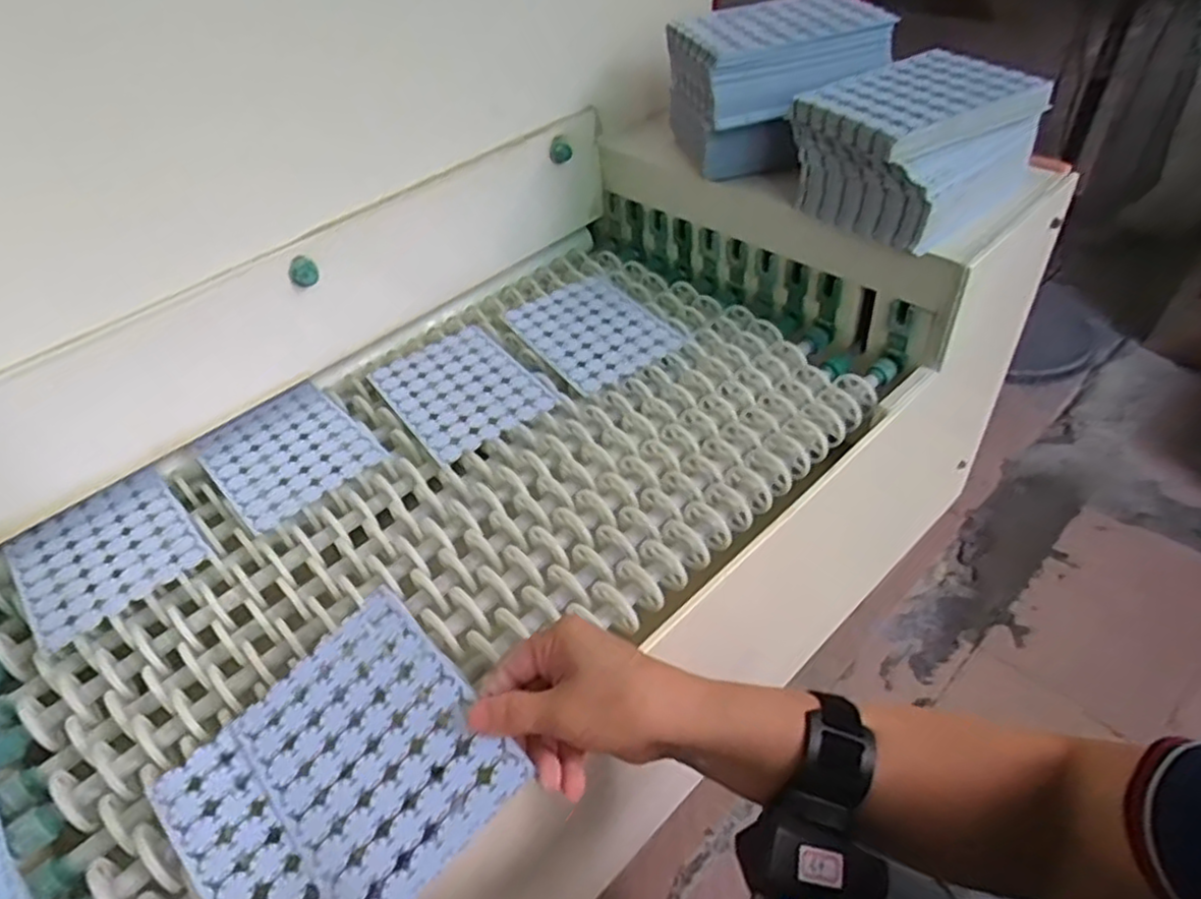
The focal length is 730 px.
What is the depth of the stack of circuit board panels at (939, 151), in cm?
59.9
